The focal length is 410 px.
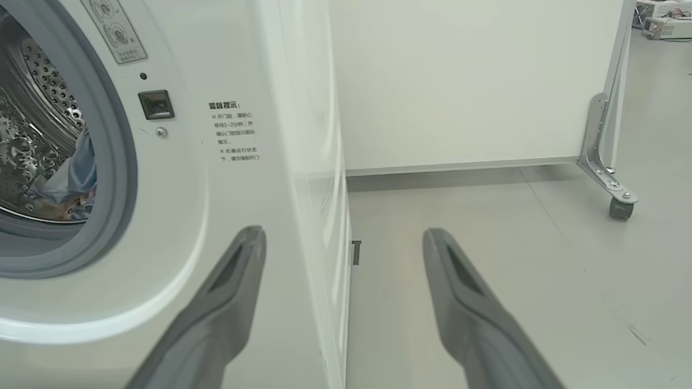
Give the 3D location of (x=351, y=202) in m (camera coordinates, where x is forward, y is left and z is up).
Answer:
(0.993, -0.010, -0.021)

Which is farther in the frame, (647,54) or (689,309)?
(647,54)

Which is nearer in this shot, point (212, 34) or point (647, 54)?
point (212, 34)

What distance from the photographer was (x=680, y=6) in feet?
7.414

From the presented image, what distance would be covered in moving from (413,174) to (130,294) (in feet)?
2.686

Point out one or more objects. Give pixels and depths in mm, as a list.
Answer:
- white wheeled panel (477, 30): 811 mm

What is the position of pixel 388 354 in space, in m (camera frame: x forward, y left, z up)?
(0.611, -0.062, -0.243)

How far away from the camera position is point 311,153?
1.216 feet

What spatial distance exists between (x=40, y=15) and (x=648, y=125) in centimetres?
147.0

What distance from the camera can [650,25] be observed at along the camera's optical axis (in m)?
2.190

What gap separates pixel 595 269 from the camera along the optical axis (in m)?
0.738

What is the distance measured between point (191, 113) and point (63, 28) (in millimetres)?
99

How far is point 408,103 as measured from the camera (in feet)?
2.898

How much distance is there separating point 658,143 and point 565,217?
498 millimetres

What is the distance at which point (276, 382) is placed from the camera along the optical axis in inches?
16.62

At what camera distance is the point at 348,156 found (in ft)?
3.100

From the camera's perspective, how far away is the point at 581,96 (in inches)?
35.03

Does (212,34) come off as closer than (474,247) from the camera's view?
Yes
